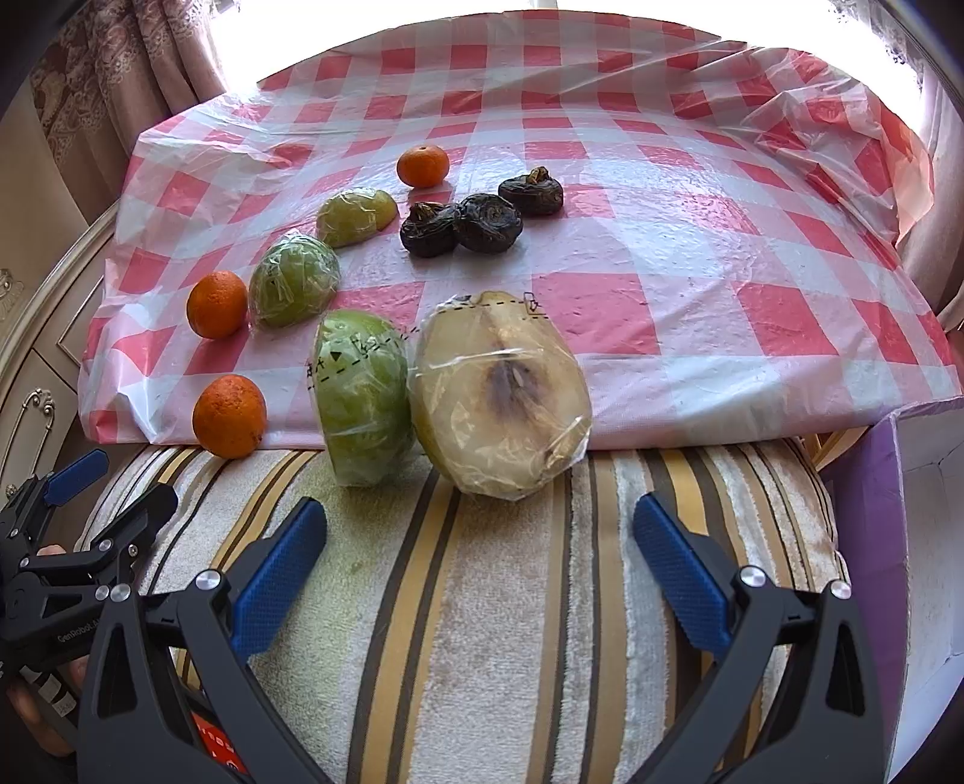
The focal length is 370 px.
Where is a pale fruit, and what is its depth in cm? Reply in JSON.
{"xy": [497, 385], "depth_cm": 10.0}
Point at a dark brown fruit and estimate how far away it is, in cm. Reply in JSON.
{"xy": [487, 221], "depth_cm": 18.2}
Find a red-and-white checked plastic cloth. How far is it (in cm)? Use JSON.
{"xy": [728, 292], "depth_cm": 16.1}
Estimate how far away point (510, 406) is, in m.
0.099
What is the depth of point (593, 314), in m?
0.164
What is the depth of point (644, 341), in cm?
15.1
